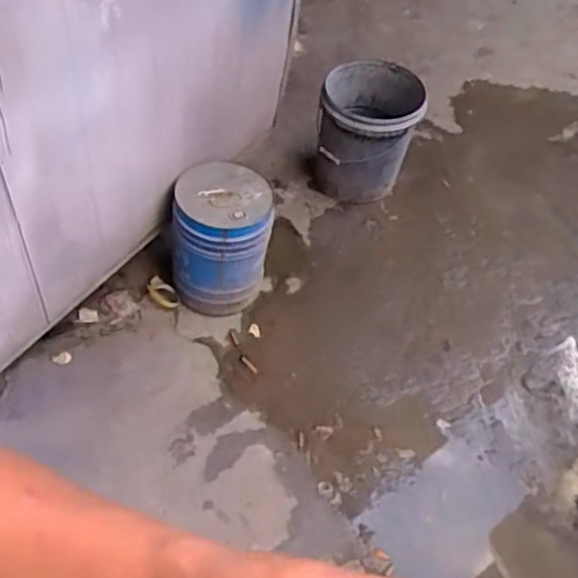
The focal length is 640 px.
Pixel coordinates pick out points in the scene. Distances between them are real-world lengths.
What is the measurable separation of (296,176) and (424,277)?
577 mm

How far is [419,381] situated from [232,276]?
0.613m

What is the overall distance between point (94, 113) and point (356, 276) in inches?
42.25

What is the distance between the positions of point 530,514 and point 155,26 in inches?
58.57

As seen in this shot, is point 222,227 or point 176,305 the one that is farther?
point 176,305

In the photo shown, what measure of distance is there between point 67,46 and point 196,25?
0.394 meters

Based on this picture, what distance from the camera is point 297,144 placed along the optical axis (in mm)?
2339

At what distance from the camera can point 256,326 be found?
6.347 ft

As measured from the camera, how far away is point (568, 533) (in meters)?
1.713

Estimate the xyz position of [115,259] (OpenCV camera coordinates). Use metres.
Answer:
(-0.473, -0.080, 1.700)

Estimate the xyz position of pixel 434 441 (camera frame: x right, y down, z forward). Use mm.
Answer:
(379, 399, 1786)

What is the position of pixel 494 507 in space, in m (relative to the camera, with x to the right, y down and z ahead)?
(0.501, 0.535, 1.691)

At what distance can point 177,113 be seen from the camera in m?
1.595

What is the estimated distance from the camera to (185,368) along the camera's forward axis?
179.4 centimetres

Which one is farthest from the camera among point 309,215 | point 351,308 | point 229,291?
point 309,215

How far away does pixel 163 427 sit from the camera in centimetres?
166.9

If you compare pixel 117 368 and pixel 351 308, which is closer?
pixel 117 368

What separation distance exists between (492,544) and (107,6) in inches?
59.71

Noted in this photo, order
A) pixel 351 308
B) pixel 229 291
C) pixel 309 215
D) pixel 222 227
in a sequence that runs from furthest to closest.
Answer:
pixel 309 215 → pixel 351 308 → pixel 229 291 → pixel 222 227

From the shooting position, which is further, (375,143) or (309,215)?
(309,215)

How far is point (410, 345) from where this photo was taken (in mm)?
1988

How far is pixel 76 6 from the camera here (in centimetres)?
108.0

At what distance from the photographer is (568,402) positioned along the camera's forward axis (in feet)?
6.251
